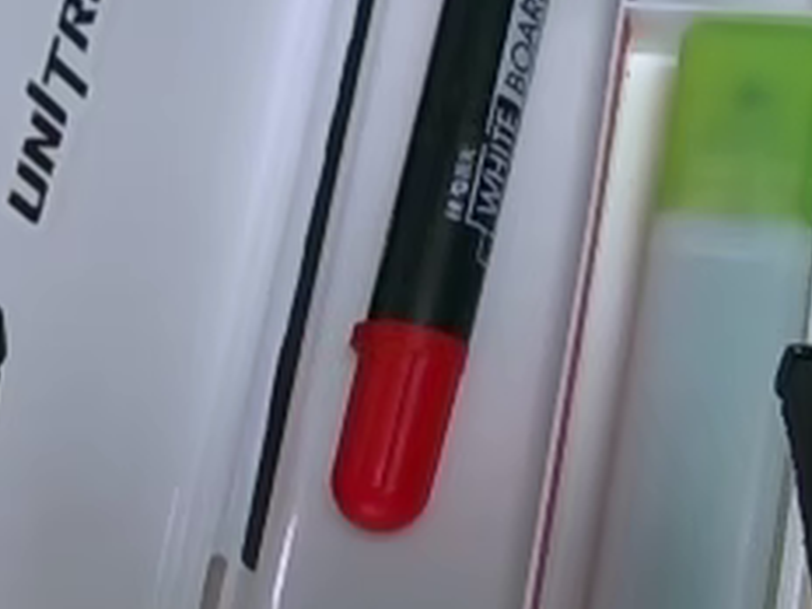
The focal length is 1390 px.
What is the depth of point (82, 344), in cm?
21.7
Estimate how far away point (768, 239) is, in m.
0.22
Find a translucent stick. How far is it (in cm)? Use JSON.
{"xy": [670, 498], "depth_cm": 21.6}
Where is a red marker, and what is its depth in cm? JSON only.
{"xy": [460, 197], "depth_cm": 23.2}
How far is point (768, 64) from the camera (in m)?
0.23
